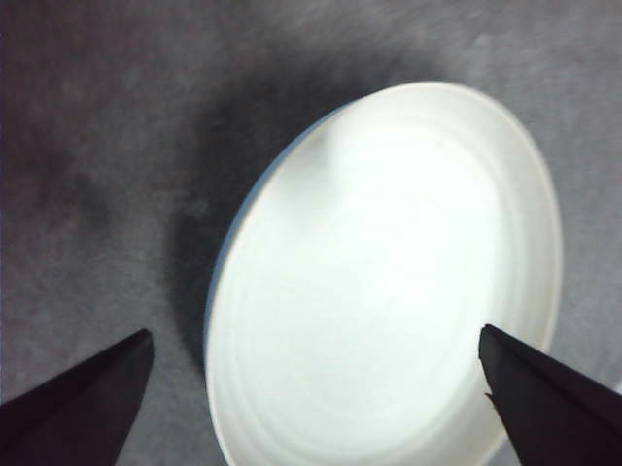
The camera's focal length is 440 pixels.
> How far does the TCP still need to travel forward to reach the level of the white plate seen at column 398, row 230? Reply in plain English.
Measured along the approach axis, the fingertips are short of the white plate seen at column 398, row 230 by 102 millimeters.
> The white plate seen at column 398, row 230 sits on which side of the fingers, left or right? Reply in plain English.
To line up with the white plate seen at column 398, row 230, the gripper must shift right.
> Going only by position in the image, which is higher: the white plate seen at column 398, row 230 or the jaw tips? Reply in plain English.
The white plate seen at column 398, row 230 is higher in the image.
